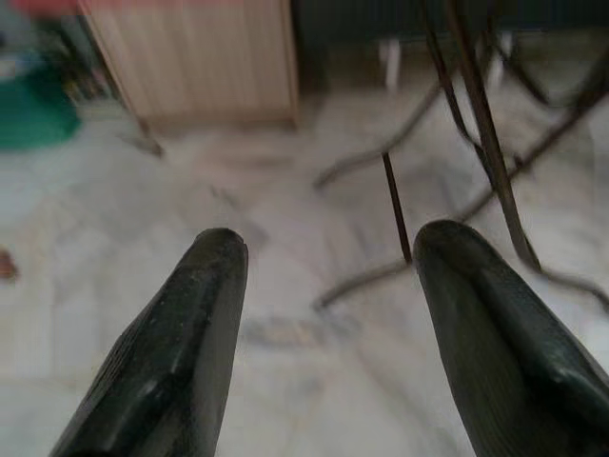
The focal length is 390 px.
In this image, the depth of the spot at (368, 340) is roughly 810 mm.
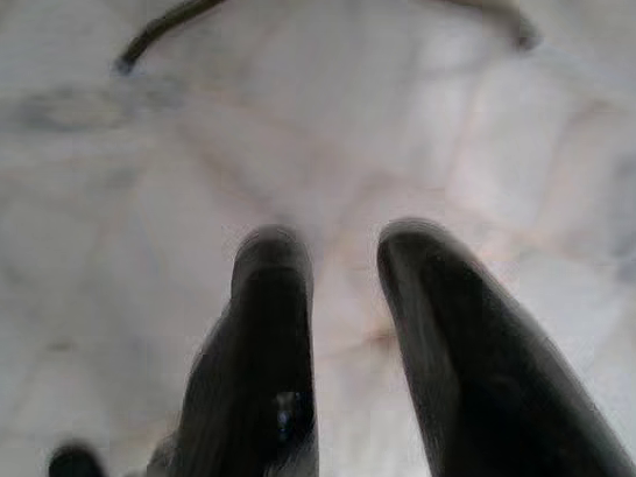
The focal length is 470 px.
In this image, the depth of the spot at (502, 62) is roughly 761 mm.
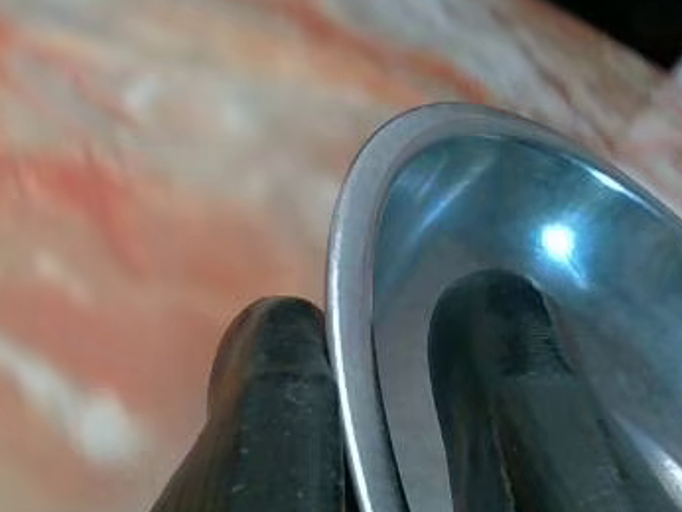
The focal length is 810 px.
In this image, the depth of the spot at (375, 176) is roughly 122 mm.
